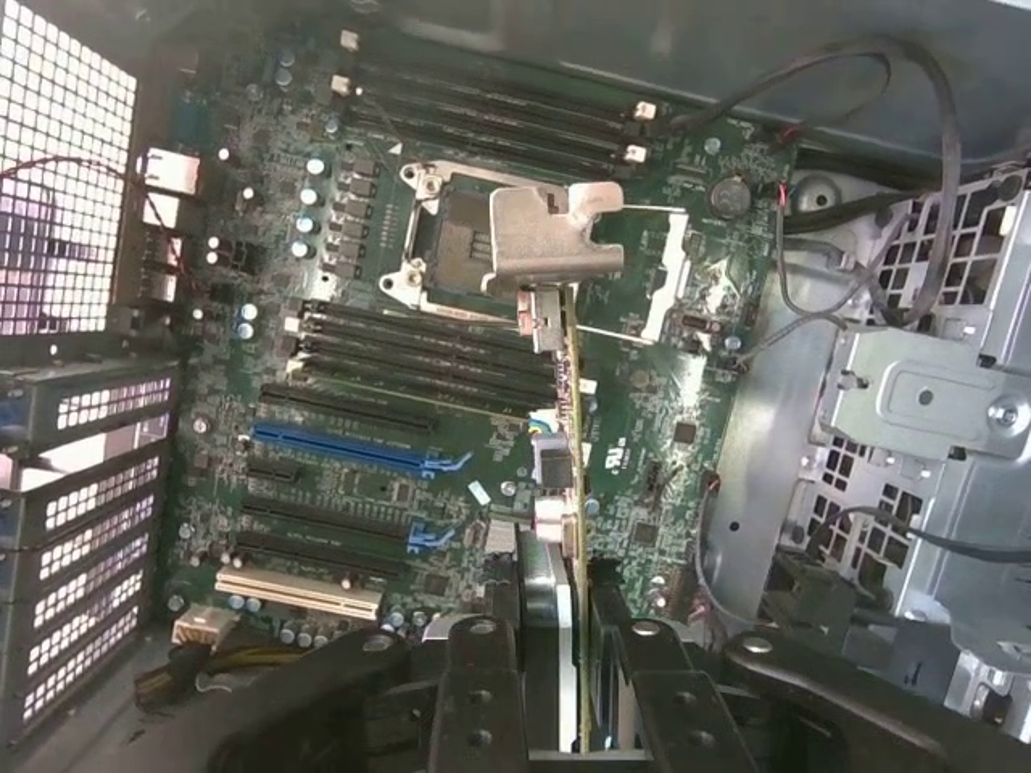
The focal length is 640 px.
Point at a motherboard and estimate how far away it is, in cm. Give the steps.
Position in the image: (371, 398)
Endpoints: (189, 303), (725, 422)
Apparent size = √((725 − 189)² + (422 − 303)²) = 549 px
True size ≈ 28.5 cm
Distance = focal length × true size ÷ apparent size = 640 × 28.5 ÷ 549 = 33.2 cm
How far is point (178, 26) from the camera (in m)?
0.264
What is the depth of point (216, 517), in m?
0.338
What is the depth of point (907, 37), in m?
0.220
